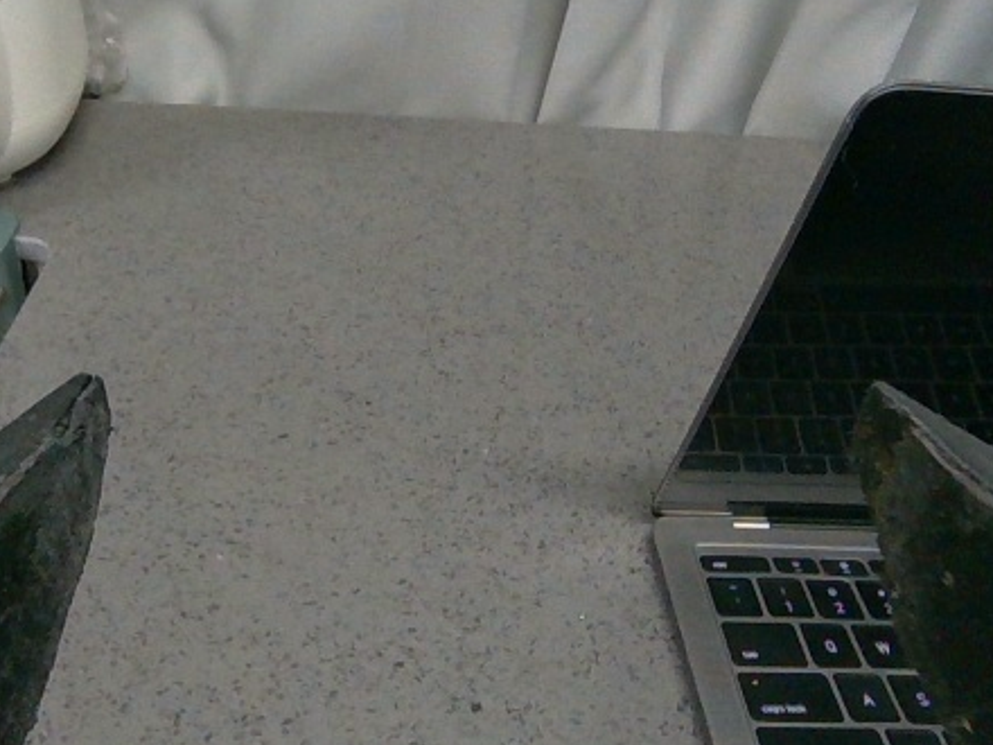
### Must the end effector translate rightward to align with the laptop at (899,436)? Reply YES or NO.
YES.

